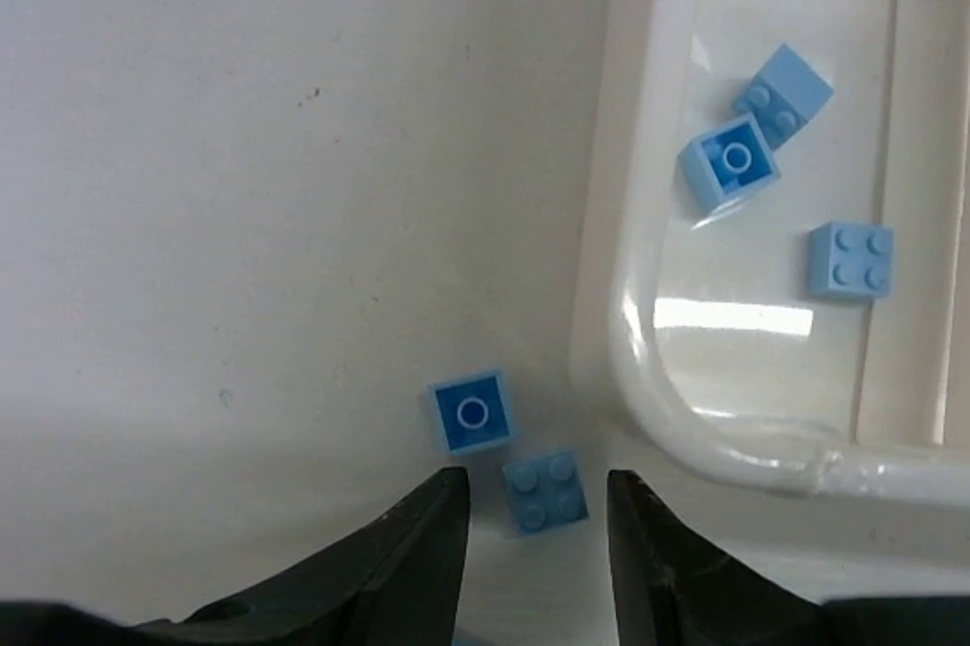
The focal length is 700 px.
Input: Stitching this image onto the left end of a panorama, would the light blue lego @ [785, 95] sit nearer the stitch line than the far edge?
1. no 2. yes
Output: 2. yes
Input: Starting from the centre of the picture, which direction leads toward the light blue lego @ [785, 95], left or right?
1. left 2. right
Output: 2. right
